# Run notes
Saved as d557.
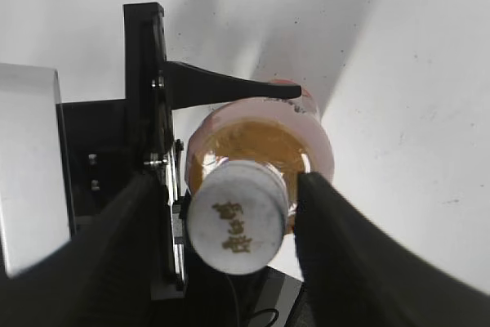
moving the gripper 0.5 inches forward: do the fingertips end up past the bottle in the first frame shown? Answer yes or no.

no

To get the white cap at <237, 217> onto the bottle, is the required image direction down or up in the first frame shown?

up

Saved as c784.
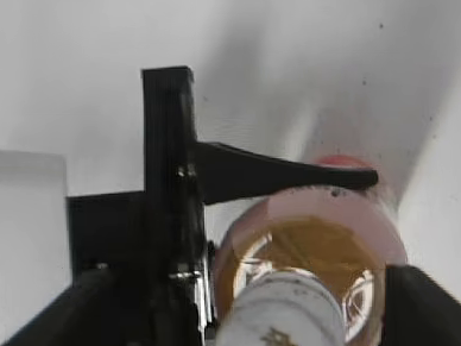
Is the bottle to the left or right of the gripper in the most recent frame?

right

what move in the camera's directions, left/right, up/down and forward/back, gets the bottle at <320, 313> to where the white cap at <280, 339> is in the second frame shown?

left by 0.3 inches; down by 0.2 inches; back by 0.1 inches

